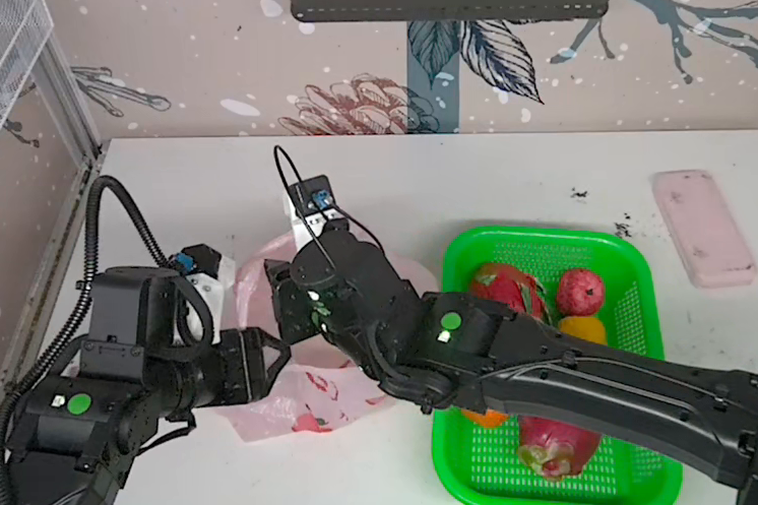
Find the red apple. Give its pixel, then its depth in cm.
(580, 290), 97.2 cm
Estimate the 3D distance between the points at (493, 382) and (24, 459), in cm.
31.8
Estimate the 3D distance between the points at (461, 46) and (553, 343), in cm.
73.4
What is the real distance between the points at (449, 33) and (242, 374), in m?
0.689
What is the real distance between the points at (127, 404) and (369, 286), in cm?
19.0
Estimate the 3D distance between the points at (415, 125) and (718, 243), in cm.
52.2
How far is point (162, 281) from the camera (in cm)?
58.6
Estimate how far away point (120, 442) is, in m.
0.512
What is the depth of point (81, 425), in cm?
50.1
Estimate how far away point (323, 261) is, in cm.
55.1
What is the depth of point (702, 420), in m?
0.471
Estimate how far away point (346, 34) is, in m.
1.154
